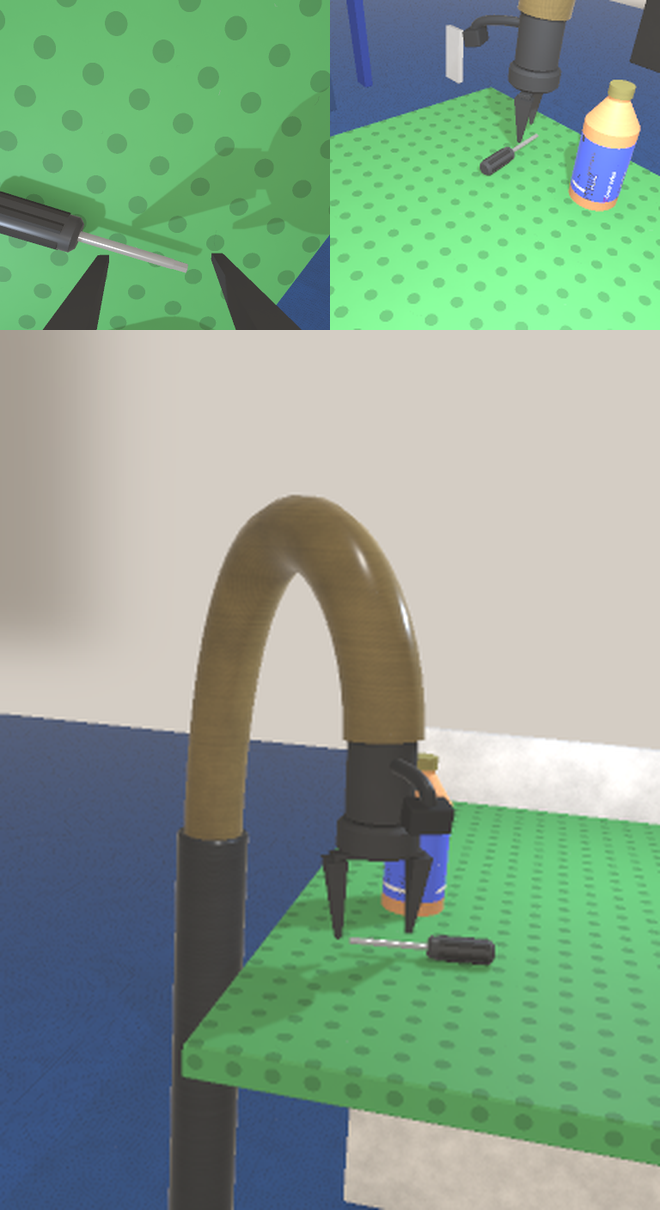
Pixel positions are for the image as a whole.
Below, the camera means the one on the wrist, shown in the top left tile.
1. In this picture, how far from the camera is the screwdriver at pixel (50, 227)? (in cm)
Estimated at 13.9 cm.
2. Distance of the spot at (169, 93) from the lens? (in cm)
Looks like 14.8 cm.
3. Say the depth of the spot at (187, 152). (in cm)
Around 15.7 cm.
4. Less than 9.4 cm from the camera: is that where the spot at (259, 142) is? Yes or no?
no
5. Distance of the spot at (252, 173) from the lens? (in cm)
Roughly 16.3 cm.
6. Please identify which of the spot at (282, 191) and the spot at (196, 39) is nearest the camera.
The spot at (196, 39), it seems.
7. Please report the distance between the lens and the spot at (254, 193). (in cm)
I'd estimate 16.6 cm.
